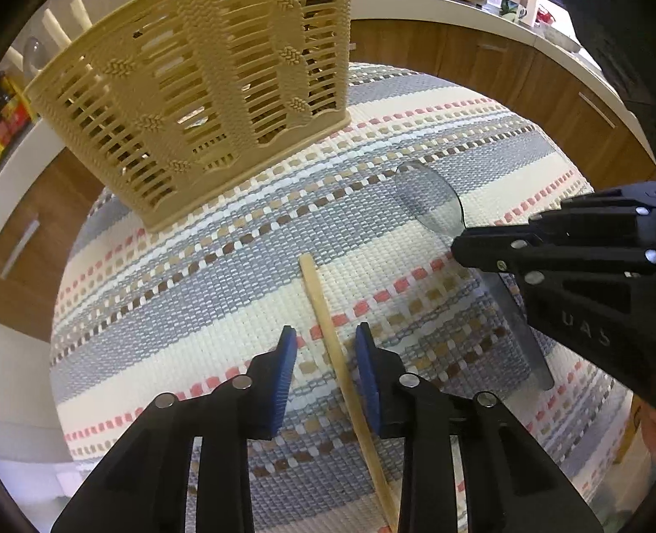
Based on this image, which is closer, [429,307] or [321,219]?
[429,307]

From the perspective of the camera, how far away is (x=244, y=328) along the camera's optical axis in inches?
5.15

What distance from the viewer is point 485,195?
0.160 metres

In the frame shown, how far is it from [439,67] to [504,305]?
0.499m

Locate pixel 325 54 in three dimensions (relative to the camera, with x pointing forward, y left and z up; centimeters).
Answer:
(12.3, 0.1, 13.3)

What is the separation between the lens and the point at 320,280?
14.0 centimetres

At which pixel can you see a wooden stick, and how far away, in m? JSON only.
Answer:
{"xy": [332, 340], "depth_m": 0.126}

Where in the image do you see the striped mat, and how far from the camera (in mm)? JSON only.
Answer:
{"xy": [227, 294], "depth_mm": 138}

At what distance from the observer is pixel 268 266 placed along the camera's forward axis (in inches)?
5.67

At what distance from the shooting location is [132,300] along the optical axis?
13.8cm

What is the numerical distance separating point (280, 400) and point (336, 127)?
0.186 m

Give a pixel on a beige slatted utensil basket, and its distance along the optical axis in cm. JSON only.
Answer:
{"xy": [201, 88], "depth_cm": 9.7}

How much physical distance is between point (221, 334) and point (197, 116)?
4.77 inches

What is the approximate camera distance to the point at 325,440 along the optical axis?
10.8cm

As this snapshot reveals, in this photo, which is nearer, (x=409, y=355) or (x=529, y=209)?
(x=409, y=355)

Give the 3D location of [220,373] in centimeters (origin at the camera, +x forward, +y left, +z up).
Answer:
(12.2, 5.8, -5.7)

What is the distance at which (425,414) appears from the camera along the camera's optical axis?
0.062 m

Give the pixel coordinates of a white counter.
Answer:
[507,31]

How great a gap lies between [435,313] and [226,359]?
0.379ft

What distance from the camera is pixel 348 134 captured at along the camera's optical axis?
0.601 ft

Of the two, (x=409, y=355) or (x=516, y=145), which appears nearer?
(x=409, y=355)
